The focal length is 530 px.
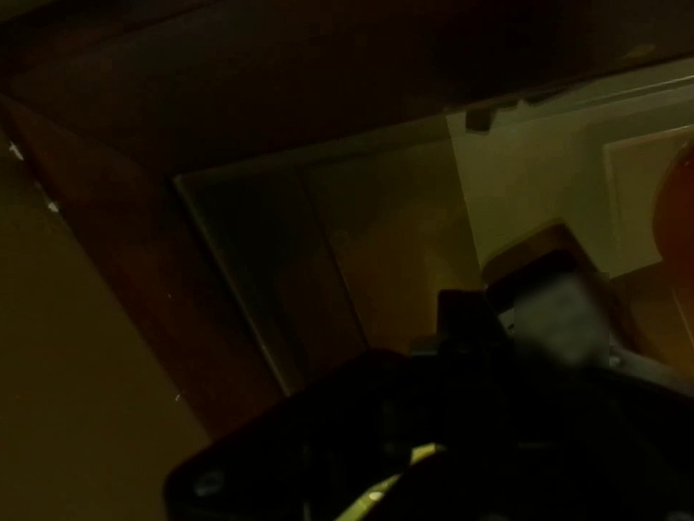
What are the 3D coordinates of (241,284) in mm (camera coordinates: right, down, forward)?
(-63, 15, 322)

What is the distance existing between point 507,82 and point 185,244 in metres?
0.193

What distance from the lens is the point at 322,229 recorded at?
0.391m

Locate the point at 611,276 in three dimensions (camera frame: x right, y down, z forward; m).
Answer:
(0.171, 0.010, 0.336)

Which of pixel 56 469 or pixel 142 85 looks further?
pixel 56 469

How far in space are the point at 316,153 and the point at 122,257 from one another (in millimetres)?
148

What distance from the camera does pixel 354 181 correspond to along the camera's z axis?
36.2 centimetres

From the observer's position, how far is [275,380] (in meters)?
0.359

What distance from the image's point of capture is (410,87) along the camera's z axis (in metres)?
0.227

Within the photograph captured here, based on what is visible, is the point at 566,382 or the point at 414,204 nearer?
the point at 566,382

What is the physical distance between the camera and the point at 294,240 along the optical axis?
1.312ft

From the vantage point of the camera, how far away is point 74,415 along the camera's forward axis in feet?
1.159

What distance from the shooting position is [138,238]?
31.4 cm

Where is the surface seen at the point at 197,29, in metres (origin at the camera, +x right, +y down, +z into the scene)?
(-0.065, -0.101, 0.236)

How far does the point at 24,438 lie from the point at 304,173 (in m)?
0.236

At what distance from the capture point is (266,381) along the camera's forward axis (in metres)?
0.362

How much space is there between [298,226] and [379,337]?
119mm

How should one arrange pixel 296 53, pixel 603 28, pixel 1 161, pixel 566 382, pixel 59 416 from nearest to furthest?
pixel 566 382, pixel 603 28, pixel 296 53, pixel 1 161, pixel 59 416

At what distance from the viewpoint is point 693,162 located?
0.284 m

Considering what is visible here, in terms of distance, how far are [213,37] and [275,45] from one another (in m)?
0.029

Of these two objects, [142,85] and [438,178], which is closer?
[142,85]

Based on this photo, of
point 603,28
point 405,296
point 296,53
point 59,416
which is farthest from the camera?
point 405,296

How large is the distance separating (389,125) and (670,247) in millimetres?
197
